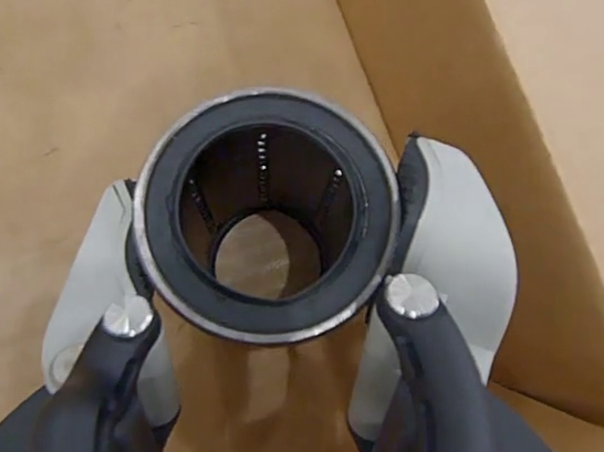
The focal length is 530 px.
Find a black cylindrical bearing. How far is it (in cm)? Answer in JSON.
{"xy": [254, 153], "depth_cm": 12.2}
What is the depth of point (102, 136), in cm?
17.1
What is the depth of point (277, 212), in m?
0.170
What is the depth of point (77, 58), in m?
0.176
